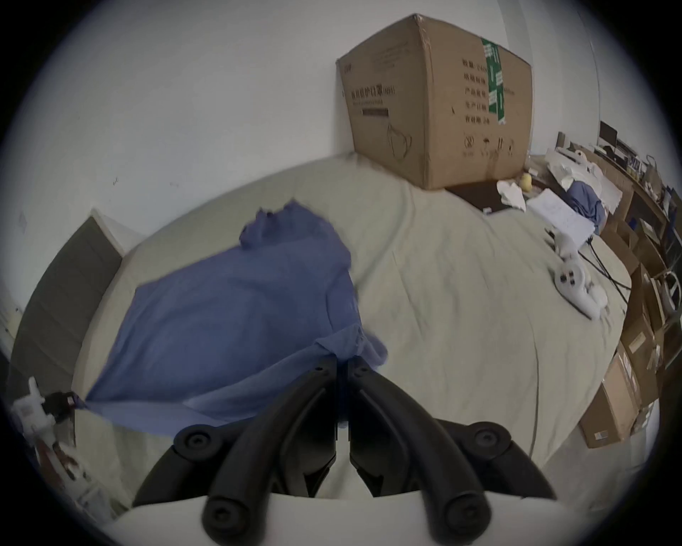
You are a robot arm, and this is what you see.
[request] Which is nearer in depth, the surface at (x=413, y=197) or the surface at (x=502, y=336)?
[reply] The surface at (x=502, y=336)
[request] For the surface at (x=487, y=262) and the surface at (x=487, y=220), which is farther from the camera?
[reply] The surface at (x=487, y=220)
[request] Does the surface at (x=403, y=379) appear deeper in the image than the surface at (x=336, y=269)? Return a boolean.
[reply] False
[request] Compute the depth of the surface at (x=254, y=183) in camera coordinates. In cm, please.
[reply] 79.9 centimeters
